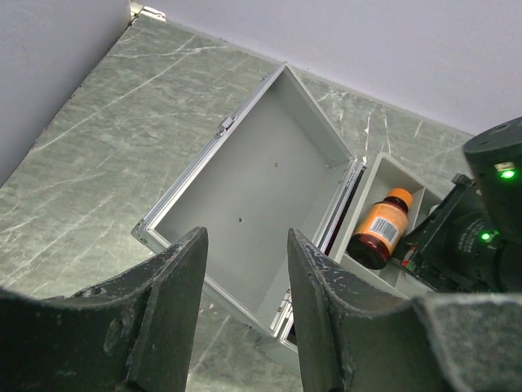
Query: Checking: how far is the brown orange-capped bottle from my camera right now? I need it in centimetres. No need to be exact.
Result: Relative to the camera, the brown orange-capped bottle sits at a depth of 32 cm.
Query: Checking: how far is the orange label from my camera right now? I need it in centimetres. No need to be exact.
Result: Relative to the camera, the orange label sits at a depth of 34 cm.
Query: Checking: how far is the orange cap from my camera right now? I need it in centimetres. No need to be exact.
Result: Relative to the camera, the orange cap sits at a depth of 37 cm.
